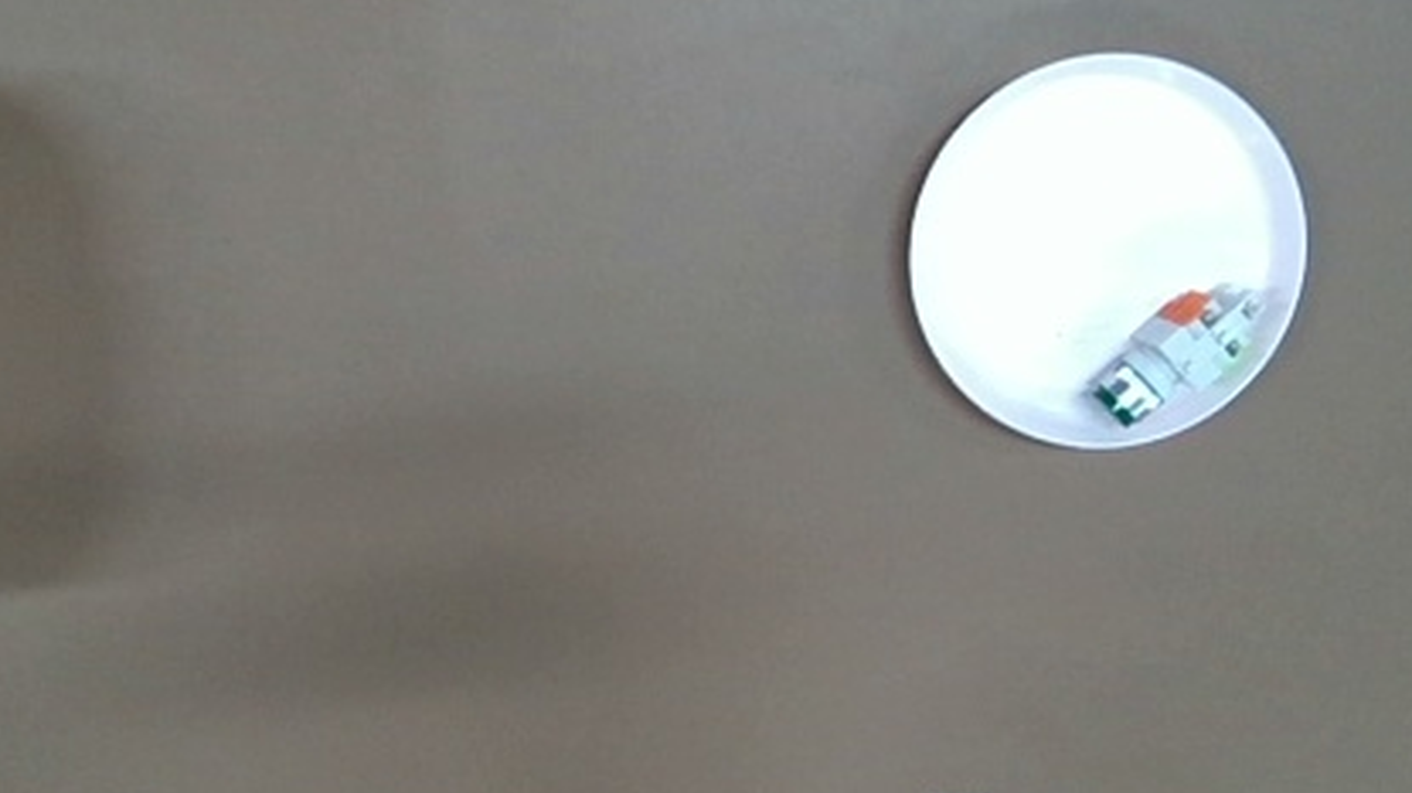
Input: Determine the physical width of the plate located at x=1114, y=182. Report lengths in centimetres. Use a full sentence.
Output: Width-wise, the plate located at x=1114, y=182 comes in at 18.6 cm.
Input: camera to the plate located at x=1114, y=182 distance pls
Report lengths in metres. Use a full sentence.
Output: From the lens, the plate located at x=1114, y=182 is about 0.621 m away.
